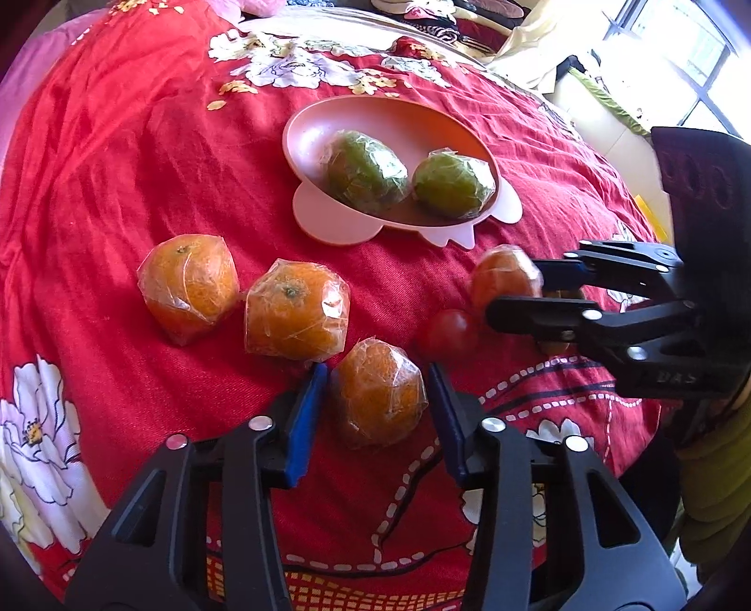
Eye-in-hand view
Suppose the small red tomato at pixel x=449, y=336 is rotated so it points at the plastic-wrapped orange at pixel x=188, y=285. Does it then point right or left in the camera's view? left
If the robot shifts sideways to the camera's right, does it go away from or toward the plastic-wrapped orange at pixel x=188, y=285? away from
